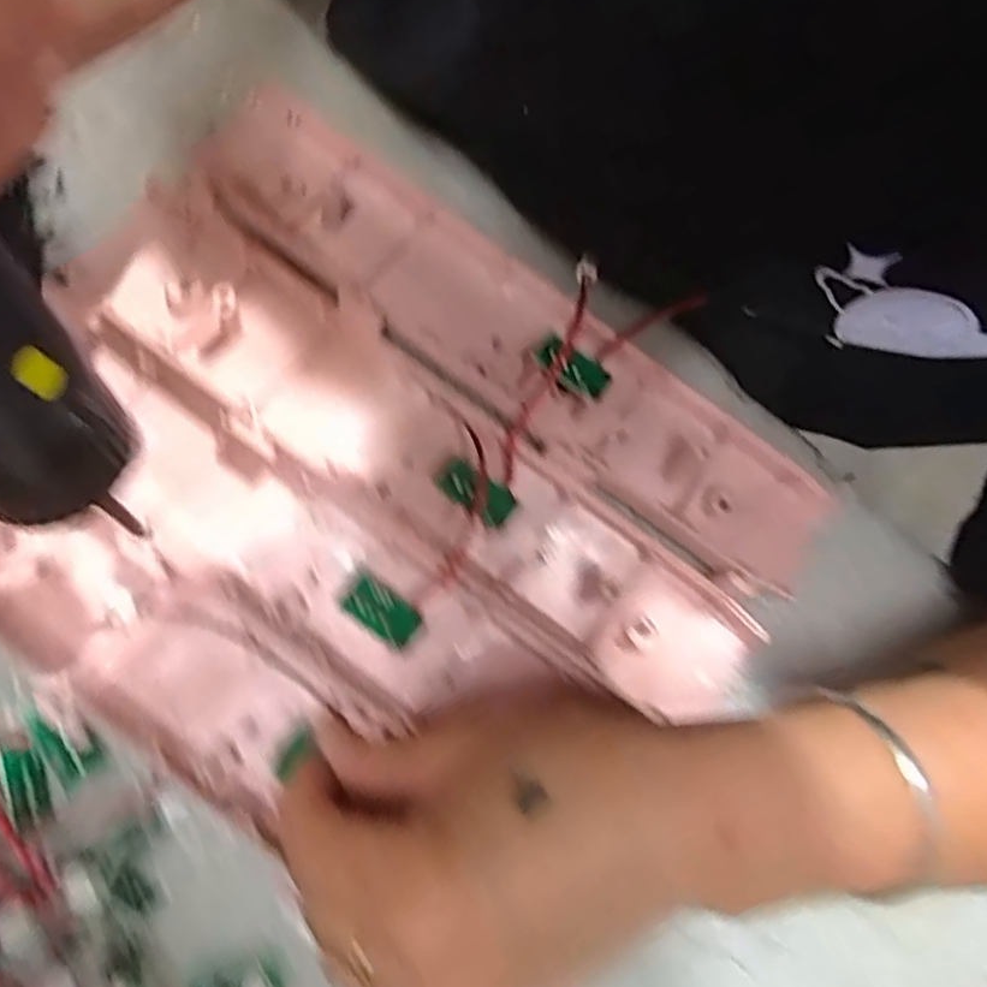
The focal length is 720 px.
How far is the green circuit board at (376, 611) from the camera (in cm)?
24.3
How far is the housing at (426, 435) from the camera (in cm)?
25.6
